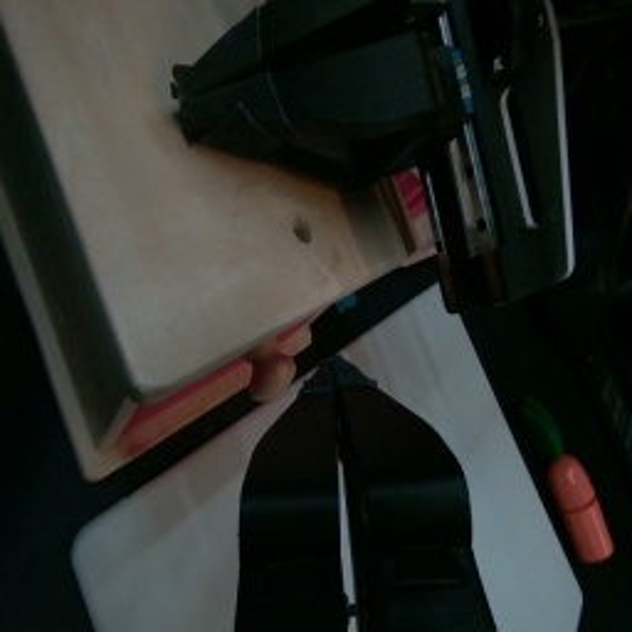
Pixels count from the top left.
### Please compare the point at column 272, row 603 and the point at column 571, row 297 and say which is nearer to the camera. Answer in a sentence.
From the camera's viewpoint, the closer of the point at column 272, row 603 and the point at column 571, row 297 is the point at column 272, row 603.

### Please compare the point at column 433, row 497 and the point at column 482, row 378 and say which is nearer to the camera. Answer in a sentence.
From the camera's viewpoint, the closer of the point at column 433, row 497 and the point at column 482, row 378 is the point at column 433, row 497.

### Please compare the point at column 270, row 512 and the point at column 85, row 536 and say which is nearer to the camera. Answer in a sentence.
From the camera's viewpoint, the closer of the point at column 270, row 512 and the point at column 85, row 536 is the point at column 270, row 512.

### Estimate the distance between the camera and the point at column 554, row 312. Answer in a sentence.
The camera sees the point at column 554, row 312 at a depth of 17.3 inches.

